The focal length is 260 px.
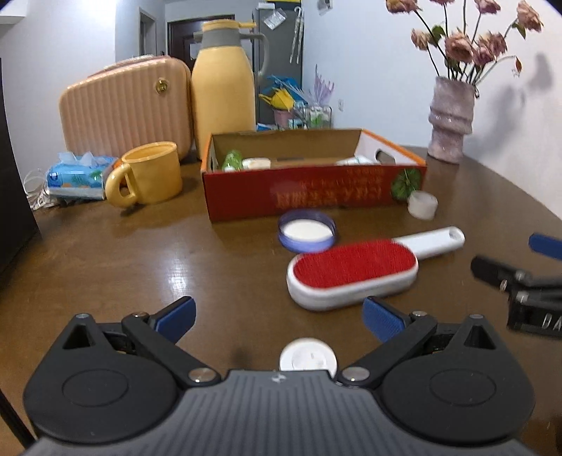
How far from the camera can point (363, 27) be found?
1206mm

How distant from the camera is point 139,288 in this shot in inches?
9.22

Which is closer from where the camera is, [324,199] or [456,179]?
[324,199]

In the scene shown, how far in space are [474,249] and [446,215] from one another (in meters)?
0.090

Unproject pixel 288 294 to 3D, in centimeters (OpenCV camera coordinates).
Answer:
(0.8, 5.5, 23.6)

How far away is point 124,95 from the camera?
404 millimetres

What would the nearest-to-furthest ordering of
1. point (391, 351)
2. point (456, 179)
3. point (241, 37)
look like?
1. point (391, 351)
2. point (241, 37)
3. point (456, 179)

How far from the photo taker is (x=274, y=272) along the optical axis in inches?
10.23

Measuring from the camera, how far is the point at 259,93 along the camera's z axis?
267.5 cm

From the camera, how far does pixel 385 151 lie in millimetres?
453

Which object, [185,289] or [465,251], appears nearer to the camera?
[185,289]

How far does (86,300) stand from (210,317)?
0.469 feet

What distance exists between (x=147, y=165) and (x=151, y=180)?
0.025m

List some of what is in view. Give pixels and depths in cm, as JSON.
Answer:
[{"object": "ribbed pink case", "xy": [126, 105], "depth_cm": 41.6}, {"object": "yellow mug", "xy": [149, 173], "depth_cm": 35.4}, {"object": "red cardboard box", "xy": [316, 191], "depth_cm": 33.5}, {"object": "purple-rimmed lid", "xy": [306, 231], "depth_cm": 31.0}, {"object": "tissue pack", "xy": [79, 173], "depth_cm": 36.2}, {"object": "yellow jug", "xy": [222, 94], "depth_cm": 46.3}]

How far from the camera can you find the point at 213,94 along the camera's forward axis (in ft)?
1.506

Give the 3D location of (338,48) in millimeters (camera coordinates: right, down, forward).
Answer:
(454, -1435, 1625)

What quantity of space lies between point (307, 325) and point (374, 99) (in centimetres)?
151.8

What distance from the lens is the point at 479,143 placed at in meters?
0.662
